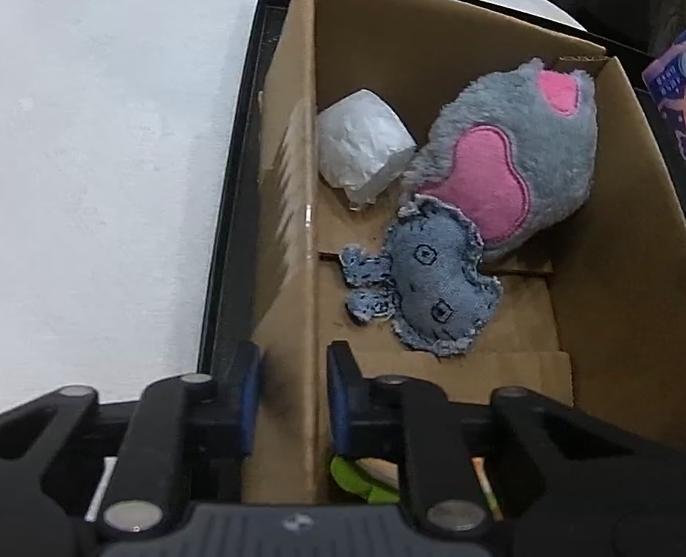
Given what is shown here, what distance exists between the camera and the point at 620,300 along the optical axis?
8.65 inches

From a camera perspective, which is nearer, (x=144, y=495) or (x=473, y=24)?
(x=144, y=495)

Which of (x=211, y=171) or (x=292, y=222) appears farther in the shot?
(x=211, y=171)

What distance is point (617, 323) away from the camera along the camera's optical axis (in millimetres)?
220

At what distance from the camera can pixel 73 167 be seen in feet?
0.801

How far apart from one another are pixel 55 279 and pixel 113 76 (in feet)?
0.417

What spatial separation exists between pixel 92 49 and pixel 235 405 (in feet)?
0.883

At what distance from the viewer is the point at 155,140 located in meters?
0.262

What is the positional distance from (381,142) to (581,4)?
0.801 meters

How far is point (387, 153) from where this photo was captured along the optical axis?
229 millimetres

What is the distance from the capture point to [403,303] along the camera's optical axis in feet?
0.768

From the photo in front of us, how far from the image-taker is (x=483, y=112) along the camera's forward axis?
0.679 ft

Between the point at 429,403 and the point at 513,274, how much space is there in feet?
0.623

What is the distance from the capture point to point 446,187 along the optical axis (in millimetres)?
220

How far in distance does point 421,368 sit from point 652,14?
2.546 ft

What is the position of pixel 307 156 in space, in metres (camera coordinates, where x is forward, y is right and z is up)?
(0.151, -0.010, 0.034)

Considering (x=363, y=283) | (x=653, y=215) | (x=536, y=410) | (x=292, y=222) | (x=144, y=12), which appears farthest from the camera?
(x=144, y=12)

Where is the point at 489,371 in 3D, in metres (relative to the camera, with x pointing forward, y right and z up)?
(0.235, 0.064, -0.041)

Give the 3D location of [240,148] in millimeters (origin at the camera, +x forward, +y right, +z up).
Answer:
(251, -48, 60)

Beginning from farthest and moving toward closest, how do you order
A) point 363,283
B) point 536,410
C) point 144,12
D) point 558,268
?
point 144,12 > point 558,268 > point 363,283 > point 536,410

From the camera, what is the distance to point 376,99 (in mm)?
240

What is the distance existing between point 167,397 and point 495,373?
0.174 m

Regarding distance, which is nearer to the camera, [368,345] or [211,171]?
[368,345]
